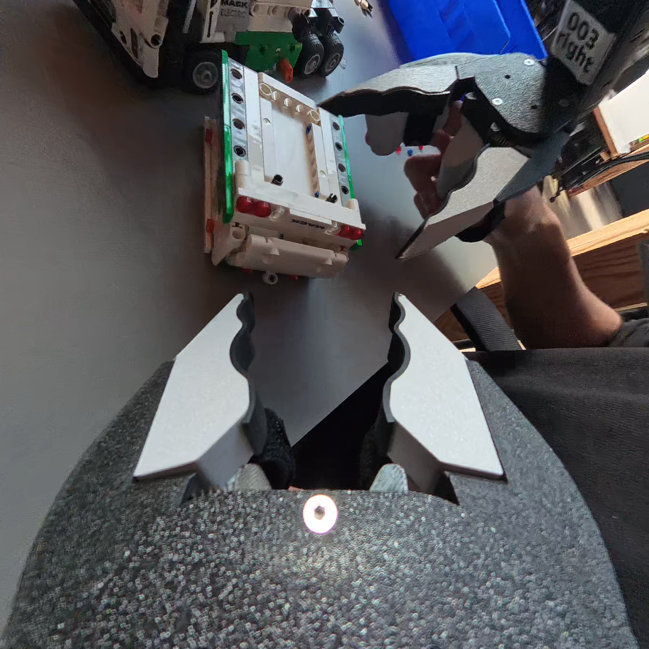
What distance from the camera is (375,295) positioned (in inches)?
9.59

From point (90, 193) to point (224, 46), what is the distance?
0.420ft

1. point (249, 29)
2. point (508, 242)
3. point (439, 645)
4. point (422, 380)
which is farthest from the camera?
point (508, 242)

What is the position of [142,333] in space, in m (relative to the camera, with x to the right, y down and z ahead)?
(-0.094, 0.005, 0.141)

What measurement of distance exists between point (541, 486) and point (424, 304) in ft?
0.773

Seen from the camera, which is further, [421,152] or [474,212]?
[421,152]

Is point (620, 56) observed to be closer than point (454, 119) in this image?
Yes

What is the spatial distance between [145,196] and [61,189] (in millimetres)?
36

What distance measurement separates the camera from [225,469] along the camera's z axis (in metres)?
0.066

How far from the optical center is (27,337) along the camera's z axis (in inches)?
4.64

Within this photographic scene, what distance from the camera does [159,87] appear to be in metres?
0.170

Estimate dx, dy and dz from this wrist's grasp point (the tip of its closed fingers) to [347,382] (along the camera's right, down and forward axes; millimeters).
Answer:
(17, 58, 52)

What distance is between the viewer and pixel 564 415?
0.719 ft

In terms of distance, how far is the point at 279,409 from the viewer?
17.1cm

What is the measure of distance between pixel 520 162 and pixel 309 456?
237mm

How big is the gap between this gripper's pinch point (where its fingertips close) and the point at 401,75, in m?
0.174

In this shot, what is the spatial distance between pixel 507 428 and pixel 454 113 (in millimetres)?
246

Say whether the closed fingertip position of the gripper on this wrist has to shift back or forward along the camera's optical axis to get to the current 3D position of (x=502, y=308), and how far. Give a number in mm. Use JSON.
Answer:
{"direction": "forward", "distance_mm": 641}

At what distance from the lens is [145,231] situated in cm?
15.3

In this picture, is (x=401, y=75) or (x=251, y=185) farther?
(x=401, y=75)

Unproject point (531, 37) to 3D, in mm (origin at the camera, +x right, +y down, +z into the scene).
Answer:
(332, -460, 437)

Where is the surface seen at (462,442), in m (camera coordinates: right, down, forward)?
(0.033, 0.029, 0.066)

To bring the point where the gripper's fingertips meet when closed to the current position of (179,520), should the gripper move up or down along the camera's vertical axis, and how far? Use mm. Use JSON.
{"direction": "down", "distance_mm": 49}

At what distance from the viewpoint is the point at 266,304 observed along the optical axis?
18.3cm

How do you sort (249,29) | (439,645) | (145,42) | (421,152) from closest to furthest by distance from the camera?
(439,645)
(145,42)
(249,29)
(421,152)

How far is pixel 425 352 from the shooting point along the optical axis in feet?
0.313

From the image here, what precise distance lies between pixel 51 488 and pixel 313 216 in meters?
0.163
